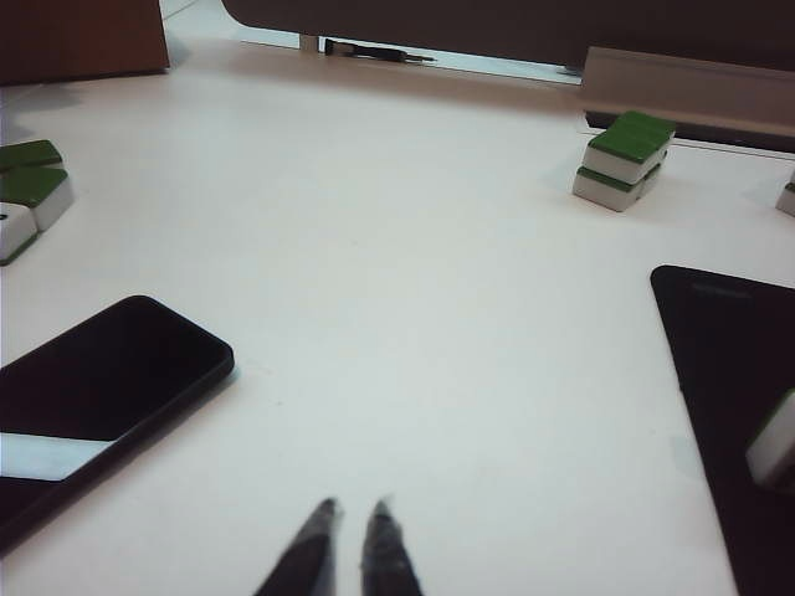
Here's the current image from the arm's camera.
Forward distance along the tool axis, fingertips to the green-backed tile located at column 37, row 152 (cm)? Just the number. 31.4
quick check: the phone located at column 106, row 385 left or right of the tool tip left
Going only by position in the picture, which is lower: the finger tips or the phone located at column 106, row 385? the finger tips
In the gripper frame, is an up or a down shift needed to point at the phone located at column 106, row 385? down
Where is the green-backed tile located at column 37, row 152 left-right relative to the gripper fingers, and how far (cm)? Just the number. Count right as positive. -24.3
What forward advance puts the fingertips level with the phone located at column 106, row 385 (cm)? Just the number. 13.0
